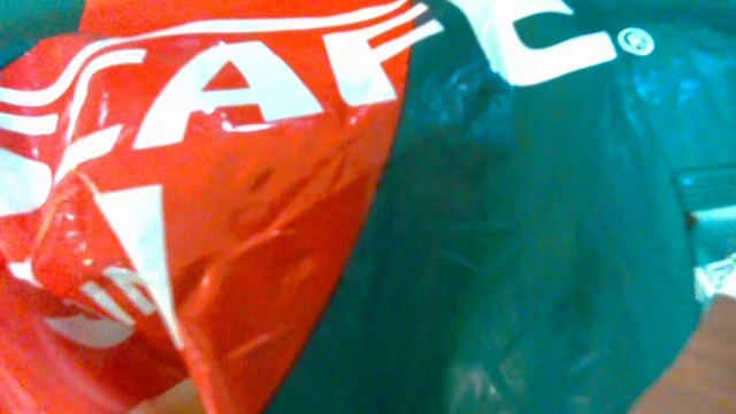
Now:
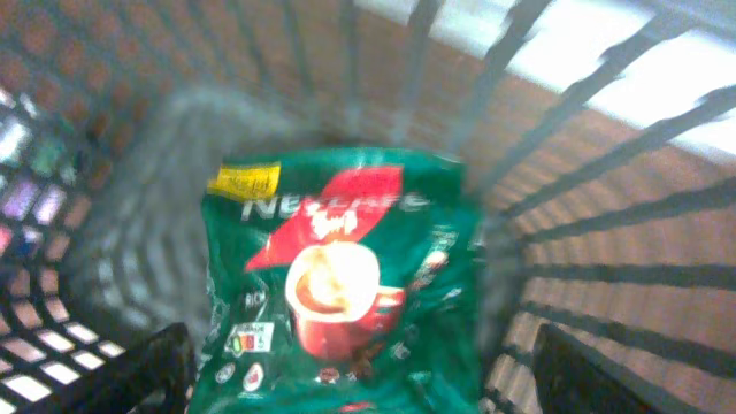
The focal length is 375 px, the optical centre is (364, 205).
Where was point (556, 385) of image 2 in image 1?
on the gripper
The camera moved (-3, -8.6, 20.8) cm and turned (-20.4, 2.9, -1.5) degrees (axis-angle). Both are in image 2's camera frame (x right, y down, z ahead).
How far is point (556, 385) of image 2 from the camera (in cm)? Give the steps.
Match in image 1: it moves with the camera, so can't triangulate
Estimated depth: about 8.4 cm
